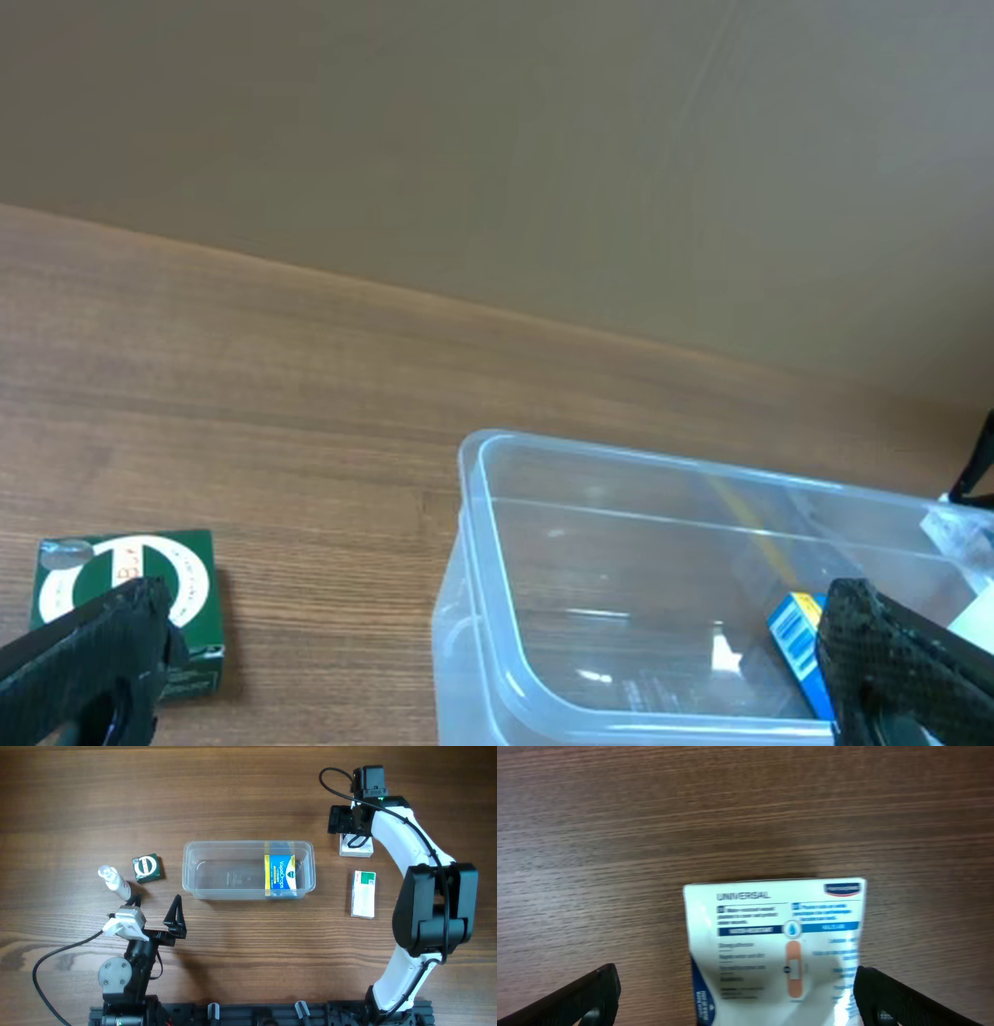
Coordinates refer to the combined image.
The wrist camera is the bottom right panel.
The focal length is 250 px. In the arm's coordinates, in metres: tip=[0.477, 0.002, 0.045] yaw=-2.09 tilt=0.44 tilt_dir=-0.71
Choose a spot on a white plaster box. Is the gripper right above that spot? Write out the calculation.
White plaster box: pixel (777, 943)
Where the gripper would land: (739, 966)
Error right in the image ≈ 0.016 m
Error up in the image ≈ 0.010 m
Image right, in the arm's axes = (cos(yaw), sin(yaw)) = (cos(-2.09), sin(-2.09)) = (-0.496, -0.868)
Image up, in the arm's axes = (-sin(yaw), cos(yaw)) = (0.868, -0.496)
Move = error right × image right + error up × image up = 0.016 × (-0.496, -0.868) + 0.010 × (0.868, -0.496) = (0.001, -0.019) m
Goal = tip + move = (0.477, 0.002) + (0.001, -0.019) = (0.478, -0.017) m
Length of the move = √(0.001² + (-0.019)²) = 0.019 m
Lined up (within 0.02 m)? 0.019 < 0.02, so yes
